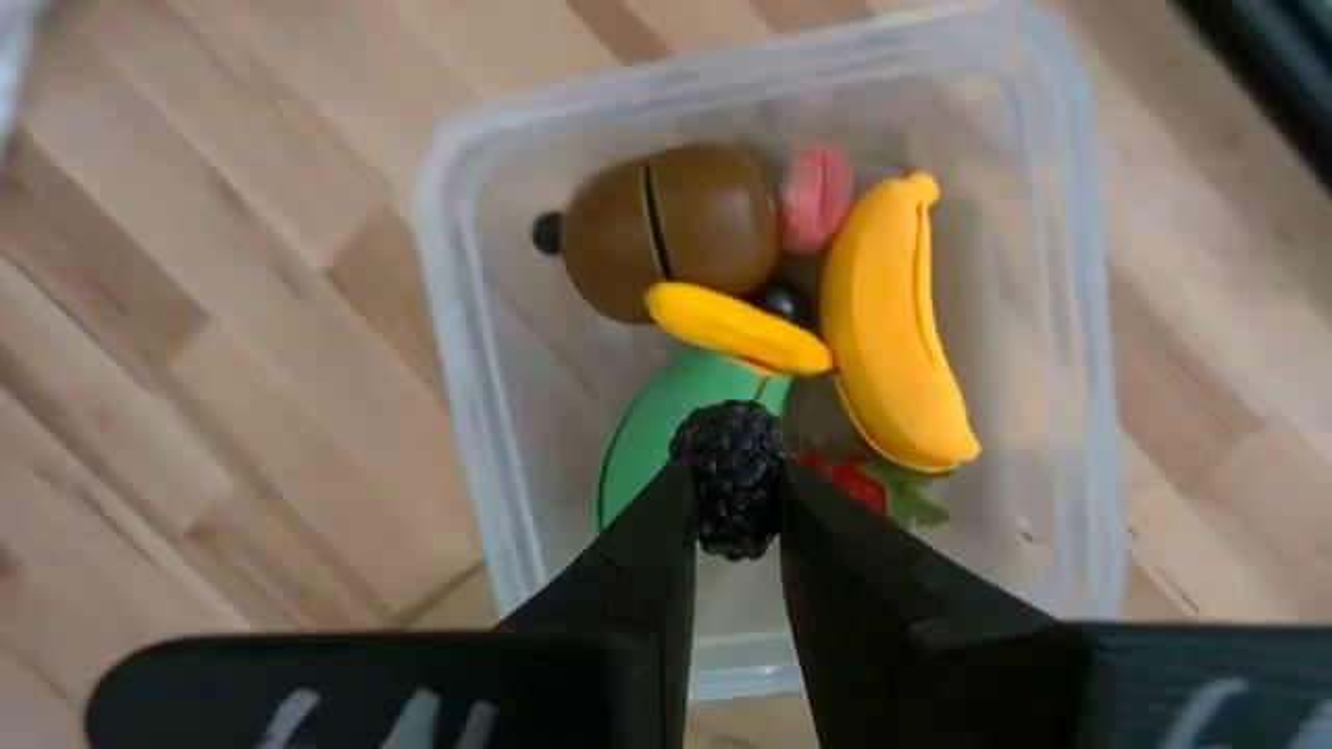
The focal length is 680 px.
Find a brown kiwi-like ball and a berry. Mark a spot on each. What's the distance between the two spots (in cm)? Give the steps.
Brown kiwi-like ball: at (669, 219), depth ≈ 19.2 cm
Berry: at (729, 435), depth ≈ 10.6 cm
Difference across the image ≈ 5.4 cm
Depth difference = 19.2 - 10.6 = 8.6 cm
Straight-line distance = √(difference across the image² + depth difference²) = √(5.4² + 8.6²) = 10.2 cm
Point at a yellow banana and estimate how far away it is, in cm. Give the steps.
Pixel: (900, 388)
Edges: (869, 193), (913, 467)
Size in the image = √((913 - 869)² + (467 - 193)²) = 278 px
Actual size ≈ 8.8 cm
Depth = focal length × actual size / size in the image = 680 × 8.8 / 278 = 21.5 cm
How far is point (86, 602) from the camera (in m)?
0.290
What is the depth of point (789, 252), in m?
0.215
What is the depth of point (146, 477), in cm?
27.7
